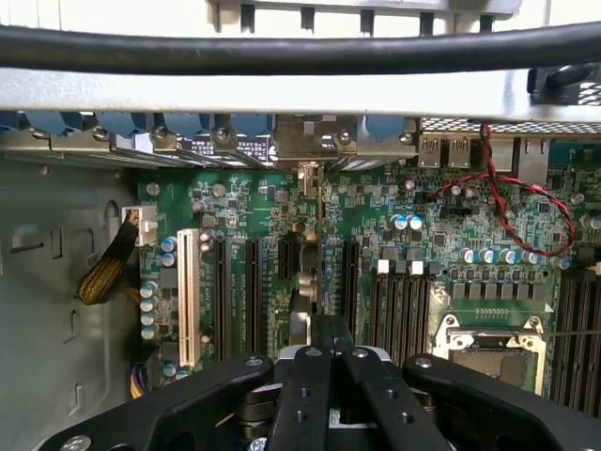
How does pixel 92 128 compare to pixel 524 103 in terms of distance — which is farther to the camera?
pixel 92 128

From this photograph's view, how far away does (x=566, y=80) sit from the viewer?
0.08 metres

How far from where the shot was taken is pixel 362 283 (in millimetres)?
239

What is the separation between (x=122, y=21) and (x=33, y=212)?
0.15m

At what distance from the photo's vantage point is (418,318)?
238mm

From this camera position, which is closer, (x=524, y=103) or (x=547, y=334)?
(x=524, y=103)

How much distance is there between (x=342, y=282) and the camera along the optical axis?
0.781 ft

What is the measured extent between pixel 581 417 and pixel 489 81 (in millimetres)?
75

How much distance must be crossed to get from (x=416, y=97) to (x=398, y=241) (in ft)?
0.54

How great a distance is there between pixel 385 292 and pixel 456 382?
0.14m

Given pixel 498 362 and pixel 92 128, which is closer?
pixel 92 128

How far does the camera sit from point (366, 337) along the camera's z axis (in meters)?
0.24

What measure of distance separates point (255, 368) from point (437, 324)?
0.571 feet

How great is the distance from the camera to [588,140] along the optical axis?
0.21 metres

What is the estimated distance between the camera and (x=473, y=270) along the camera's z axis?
0.24m

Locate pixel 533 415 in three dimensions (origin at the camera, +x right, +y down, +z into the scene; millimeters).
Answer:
(50, 40, 79)

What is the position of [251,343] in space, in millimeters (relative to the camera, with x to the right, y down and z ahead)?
(-31, 73, 239)

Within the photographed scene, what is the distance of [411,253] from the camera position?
233 millimetres

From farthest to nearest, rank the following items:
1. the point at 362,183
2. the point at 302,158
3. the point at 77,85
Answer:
the point at 362,183
the point at 302,158
the point at 77,85

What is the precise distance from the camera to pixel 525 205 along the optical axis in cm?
23.4

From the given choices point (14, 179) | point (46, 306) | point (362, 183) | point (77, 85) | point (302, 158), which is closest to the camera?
point (77, 85)

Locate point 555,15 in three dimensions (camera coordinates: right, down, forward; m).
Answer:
(0.170, -0.143, 0.244)

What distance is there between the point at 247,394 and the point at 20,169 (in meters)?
0.13
